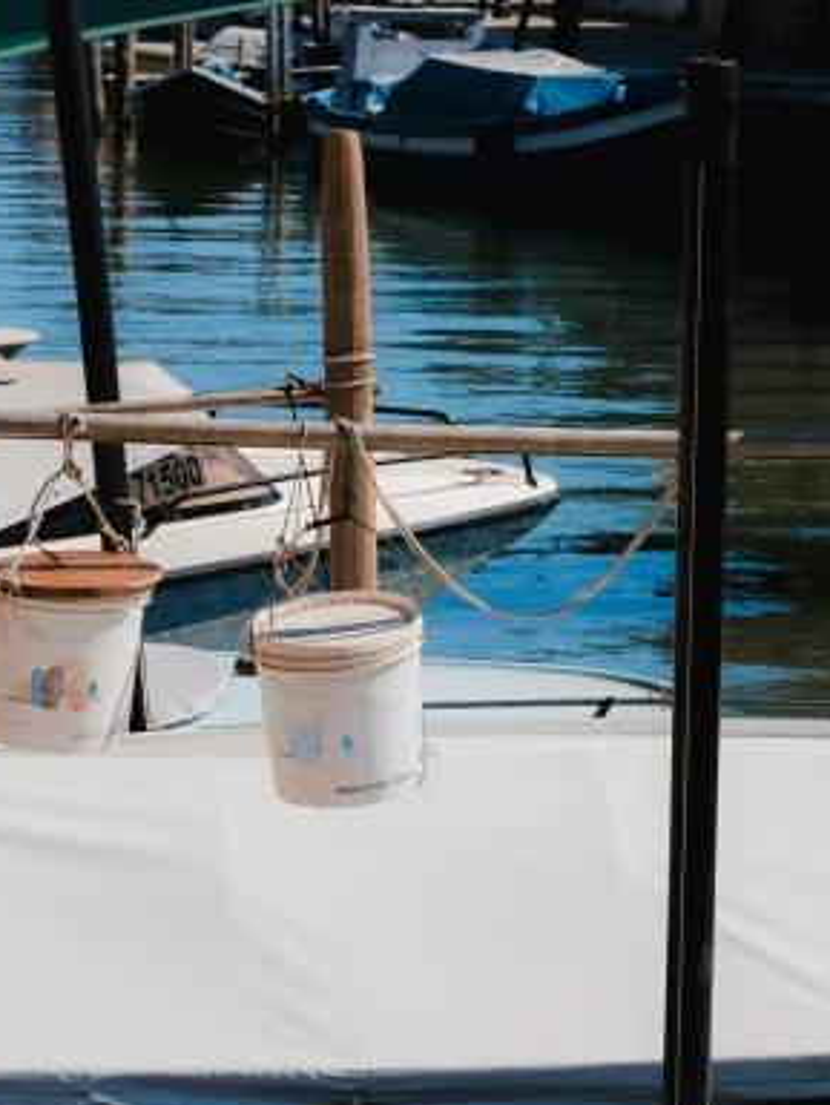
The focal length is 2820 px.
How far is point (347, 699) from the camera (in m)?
4.26
